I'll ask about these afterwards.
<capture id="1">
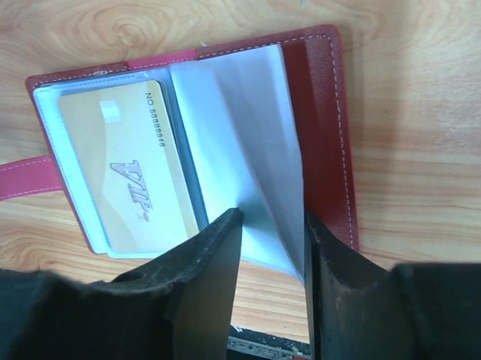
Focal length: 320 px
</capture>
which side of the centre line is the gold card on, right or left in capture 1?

left

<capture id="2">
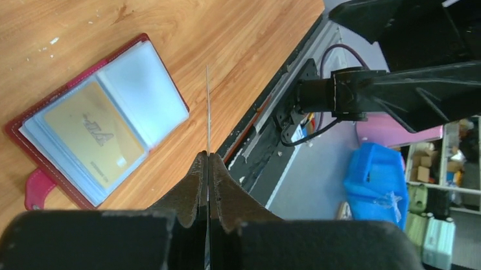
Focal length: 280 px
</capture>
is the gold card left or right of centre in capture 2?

left

